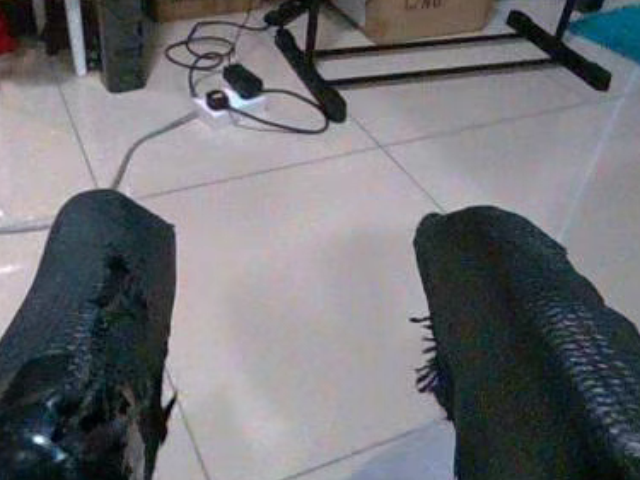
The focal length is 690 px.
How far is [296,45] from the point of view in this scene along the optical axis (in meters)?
1.525

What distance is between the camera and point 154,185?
118.1 centimetres

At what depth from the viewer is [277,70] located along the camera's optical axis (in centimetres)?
149.2

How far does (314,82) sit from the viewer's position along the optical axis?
1.412 m

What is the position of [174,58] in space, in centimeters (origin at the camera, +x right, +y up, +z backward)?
(-32.1, 39.9, -149.8)

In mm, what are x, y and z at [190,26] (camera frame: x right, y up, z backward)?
(-309, 509, -1613)

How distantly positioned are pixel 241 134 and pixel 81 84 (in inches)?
14.76

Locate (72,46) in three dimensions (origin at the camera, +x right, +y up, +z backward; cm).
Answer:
(-50.7, 39.4, -136.3)

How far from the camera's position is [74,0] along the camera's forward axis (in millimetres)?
1277

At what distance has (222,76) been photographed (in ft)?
4.834

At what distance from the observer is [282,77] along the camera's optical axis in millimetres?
1476

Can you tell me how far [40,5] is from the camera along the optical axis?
1.450 metres

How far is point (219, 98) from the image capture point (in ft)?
4.281

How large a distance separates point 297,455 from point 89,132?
73.3 centimetres
